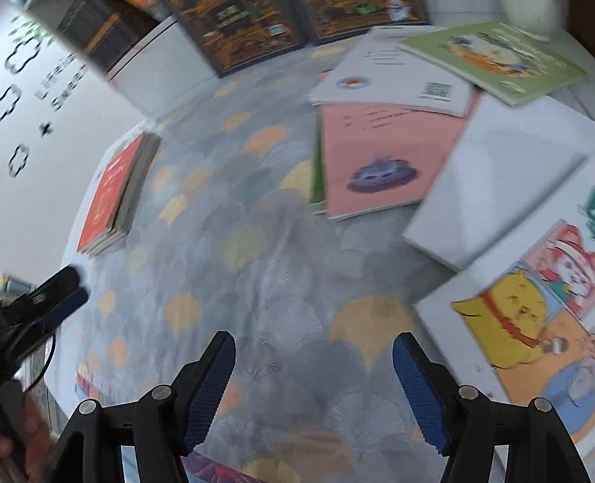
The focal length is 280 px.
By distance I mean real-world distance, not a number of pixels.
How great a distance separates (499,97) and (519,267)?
16.6cm

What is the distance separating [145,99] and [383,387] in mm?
769

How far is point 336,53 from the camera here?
1.099 feet

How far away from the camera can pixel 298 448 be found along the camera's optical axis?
0.507 ft

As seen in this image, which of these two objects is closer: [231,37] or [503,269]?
[503,269]

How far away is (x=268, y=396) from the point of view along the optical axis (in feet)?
0.595

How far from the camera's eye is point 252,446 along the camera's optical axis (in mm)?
168

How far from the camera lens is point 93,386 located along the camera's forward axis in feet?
0.971

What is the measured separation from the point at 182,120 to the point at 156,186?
0.168 m

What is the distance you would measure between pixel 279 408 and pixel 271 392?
14 millimetres

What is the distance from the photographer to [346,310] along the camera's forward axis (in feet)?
0.596

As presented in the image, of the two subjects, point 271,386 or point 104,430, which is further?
point 271,386

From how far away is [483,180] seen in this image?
15.8 centimetres

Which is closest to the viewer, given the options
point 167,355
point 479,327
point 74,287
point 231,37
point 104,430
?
point 104,430

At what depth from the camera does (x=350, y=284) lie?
18.8 centimetres

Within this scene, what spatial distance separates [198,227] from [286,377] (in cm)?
18.9

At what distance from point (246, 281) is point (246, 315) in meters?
0.029

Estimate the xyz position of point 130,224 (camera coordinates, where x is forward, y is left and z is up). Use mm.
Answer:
(380, 263, 32)

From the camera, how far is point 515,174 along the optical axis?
0.150 m

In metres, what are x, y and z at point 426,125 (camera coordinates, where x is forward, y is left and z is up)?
(0.198, -0.105, 0.098)

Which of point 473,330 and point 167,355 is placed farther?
point 167,355

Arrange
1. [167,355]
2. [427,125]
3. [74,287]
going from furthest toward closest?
[167,355] > [427,125] > [74,287]

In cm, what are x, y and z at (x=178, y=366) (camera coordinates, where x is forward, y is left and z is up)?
(23.1, 11.8, -11.9)
